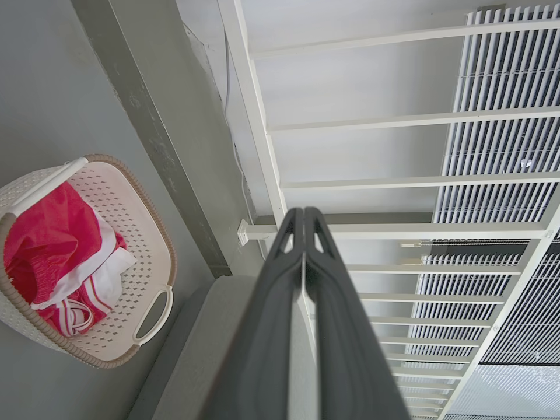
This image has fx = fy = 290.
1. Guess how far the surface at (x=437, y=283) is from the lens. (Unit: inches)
Around 43.8 in.
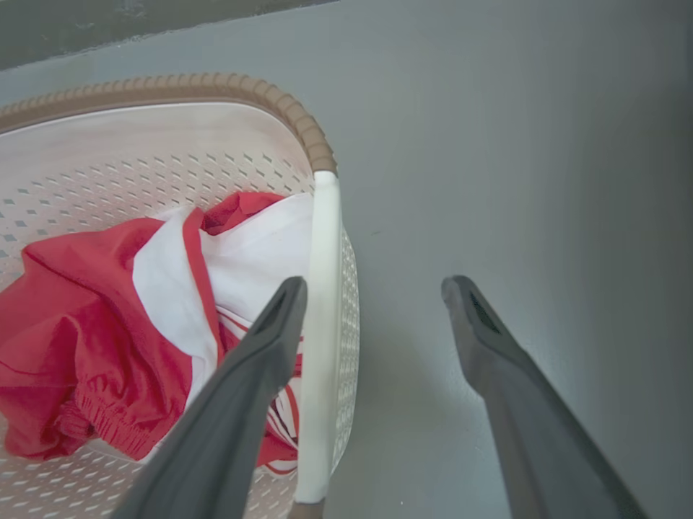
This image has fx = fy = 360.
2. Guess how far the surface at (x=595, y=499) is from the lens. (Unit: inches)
Around 2.0 in.
